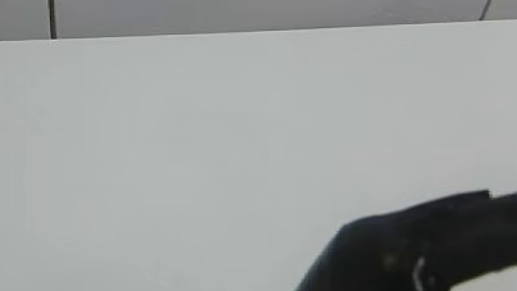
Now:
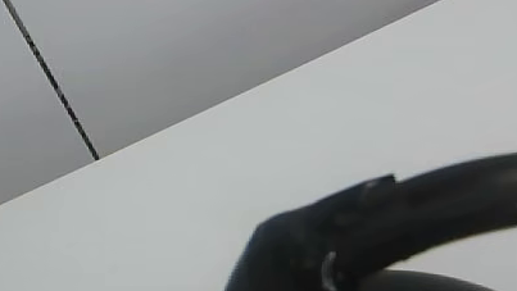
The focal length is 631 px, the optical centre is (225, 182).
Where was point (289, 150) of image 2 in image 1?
[276, 79]
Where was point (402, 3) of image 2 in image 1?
[379, 12]
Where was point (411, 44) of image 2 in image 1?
[399, 34]
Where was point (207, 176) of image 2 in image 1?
[189, 75]
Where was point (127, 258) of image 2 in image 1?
[94, 117]
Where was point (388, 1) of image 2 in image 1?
[369, 5]
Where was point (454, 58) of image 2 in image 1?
[436, 56]
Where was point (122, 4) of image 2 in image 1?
out of view
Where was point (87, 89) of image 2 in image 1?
out of view
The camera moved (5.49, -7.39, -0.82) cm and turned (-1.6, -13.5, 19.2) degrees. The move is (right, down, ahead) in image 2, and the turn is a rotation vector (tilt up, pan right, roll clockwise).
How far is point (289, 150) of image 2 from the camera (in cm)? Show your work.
Match in image 1: (276, 79)
Lens distortion: small
With the camera's turn undone = (276, 79) rotated by (1.6, 13.5, -19.2) degrees = (387, 19)
Disparity in y = 19 − 150 = -131 px
Pixels from centre = 19 − 182 = -163 px
Depth = (focal length × move down − pixels from centre × move ahead) / disparity = (631 × (-7.39) − (-163) × (-0.82)) / (-131) = (-4663.09 − 133.66) / (-131) = -4796.75 / (-131) = 36.6 cm
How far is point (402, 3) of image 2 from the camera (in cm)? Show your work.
Match in image 1: (379, 12)
Lens distortion: small
With the camera's turn undone = (379, 12) rotated by (1.6, 13.5, -19.2) degrees = (472, -92)
Disparity in y = -92 − 3 = -95 px
Pixels from centre = -92 − 182 = -274 px
Depth = (focal length × move down − pixels from centre × move ahead) / disparity = (631 × (-7.39) − (-274) × (-0.82)) / (-95) = (-4663.09 − 224.68) / (-95) = -4887.77 / (-95) = 51.5 cm
